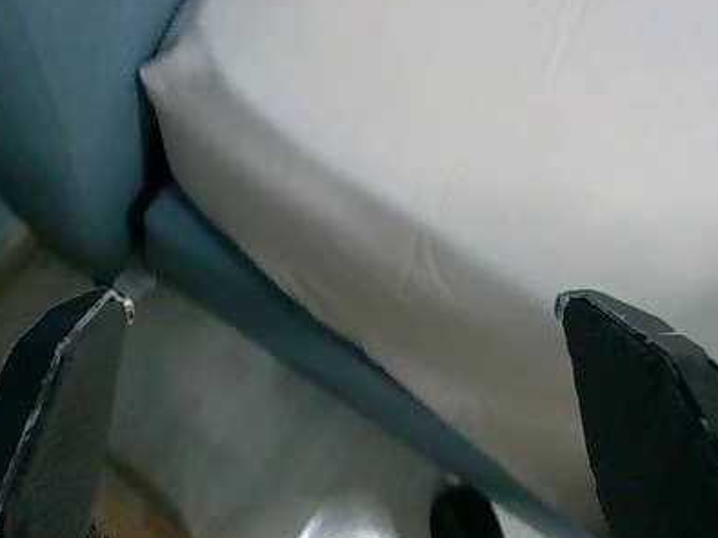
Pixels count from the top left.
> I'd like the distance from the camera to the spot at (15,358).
approx. 7.9cm
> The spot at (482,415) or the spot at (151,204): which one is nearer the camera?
the spot at (482,415)
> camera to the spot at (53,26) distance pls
approx. 26.9cm
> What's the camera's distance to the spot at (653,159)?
approx. 33.9cm
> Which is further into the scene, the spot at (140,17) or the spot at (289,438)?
the spot at (289,438)
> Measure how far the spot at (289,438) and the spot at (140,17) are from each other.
approx. 45.4cm
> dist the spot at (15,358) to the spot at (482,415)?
approx. 39.0cm
